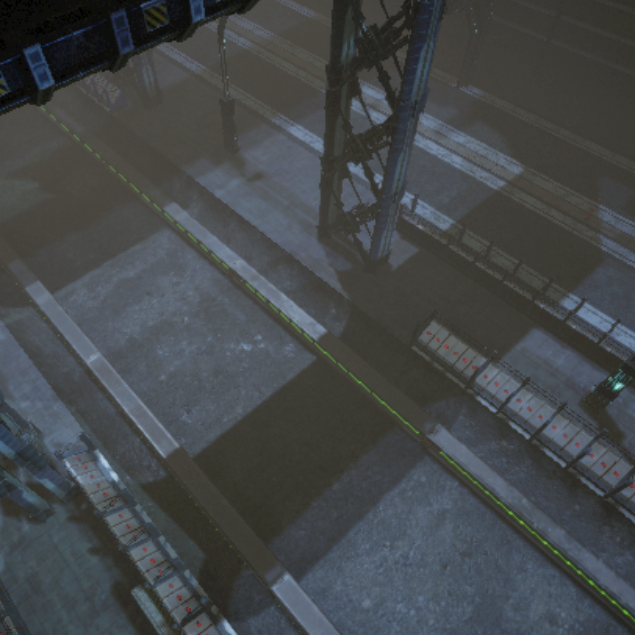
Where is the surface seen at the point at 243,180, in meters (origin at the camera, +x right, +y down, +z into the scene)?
(-3.39, -5.95, 22.65)

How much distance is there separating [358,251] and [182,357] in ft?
25.2

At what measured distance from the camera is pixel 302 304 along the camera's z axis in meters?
19.7

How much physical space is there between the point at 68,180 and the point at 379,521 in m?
21.0

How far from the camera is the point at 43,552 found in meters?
12.7

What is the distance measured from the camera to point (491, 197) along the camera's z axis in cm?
2247

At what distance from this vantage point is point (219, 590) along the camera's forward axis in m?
12.9

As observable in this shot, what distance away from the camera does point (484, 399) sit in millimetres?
16433

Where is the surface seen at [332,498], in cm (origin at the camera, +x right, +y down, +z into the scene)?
(43, 569, 1528)

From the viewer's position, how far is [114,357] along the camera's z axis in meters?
18.0

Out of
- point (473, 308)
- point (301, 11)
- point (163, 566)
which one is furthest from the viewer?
point (301, 11)

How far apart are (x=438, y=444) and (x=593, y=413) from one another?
494 cm

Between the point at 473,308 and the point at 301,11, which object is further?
the point at 301,11

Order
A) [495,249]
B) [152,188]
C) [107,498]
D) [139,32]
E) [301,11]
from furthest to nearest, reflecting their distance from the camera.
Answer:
[301,11], [152,188], [495,249], [107,498], [139,32]

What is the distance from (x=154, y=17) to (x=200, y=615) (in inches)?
498

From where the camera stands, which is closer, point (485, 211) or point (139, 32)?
point (139, 32)

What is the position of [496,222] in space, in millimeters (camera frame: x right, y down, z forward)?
(7093, -3683, 21531)

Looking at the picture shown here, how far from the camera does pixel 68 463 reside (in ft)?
44.6

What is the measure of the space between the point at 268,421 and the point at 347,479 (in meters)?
3.28

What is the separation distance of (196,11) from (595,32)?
2054cm

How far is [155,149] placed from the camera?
23.9 m

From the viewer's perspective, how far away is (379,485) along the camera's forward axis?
51.3ft
